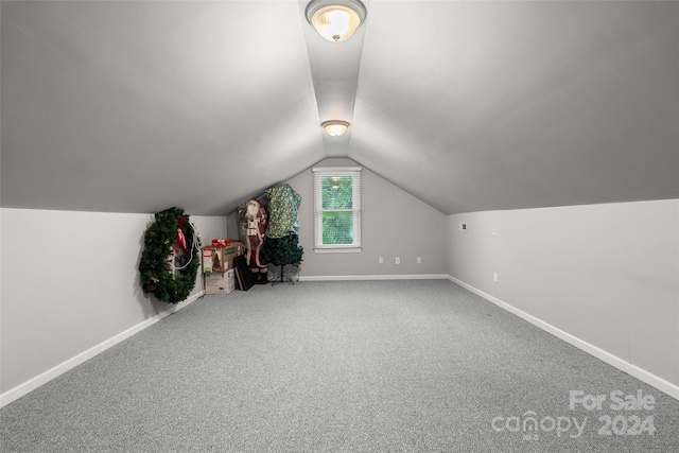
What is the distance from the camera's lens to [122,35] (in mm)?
1437

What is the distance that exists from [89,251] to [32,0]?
2.19 m

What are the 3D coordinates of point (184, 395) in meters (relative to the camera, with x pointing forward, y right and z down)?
(2.09, -0.98, 1.06)

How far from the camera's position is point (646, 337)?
2207 millimetres

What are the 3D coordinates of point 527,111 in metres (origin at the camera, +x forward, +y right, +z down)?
(1.99, 1.12, -0.68)

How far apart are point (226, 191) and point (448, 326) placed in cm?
332

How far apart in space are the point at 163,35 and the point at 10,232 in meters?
1.65

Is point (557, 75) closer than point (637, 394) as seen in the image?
Yes

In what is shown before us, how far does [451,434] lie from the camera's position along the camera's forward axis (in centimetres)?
168

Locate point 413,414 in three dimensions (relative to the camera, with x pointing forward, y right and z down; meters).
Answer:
(1.86, 0.41, 1.05)

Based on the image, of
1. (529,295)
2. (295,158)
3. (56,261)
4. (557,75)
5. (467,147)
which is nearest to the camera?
(557,75)

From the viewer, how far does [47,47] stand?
50.7 inches

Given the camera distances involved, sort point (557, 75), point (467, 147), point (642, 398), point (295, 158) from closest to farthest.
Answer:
point (557, 75), point (642, 398), point (467, 147), point (295, 158)

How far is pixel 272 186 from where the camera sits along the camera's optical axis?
601cm

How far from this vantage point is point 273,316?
12.8 feet

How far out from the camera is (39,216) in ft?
7.61

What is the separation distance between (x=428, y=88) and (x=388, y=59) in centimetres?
34

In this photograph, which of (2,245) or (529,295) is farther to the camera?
(529,295)

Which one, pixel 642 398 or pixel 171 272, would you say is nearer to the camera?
pixel 642 398

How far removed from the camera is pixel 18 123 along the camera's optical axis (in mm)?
1514

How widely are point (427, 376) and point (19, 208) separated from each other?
2.93 m

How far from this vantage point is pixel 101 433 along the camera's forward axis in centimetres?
172

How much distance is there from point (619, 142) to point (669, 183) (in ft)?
1.48
